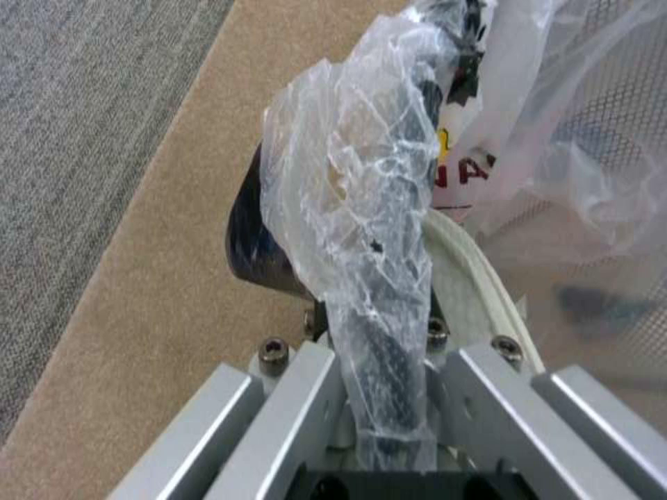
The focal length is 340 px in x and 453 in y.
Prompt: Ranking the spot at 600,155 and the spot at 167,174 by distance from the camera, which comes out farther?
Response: The spot at 167,174

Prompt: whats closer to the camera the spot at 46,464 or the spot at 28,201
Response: The spot at 46,464

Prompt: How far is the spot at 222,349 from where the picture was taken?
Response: 38.8 cm

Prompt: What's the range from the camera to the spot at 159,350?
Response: 37.5 cm

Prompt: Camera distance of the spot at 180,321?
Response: 38.7 cm

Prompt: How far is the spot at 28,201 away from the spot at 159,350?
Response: 20.9 cm

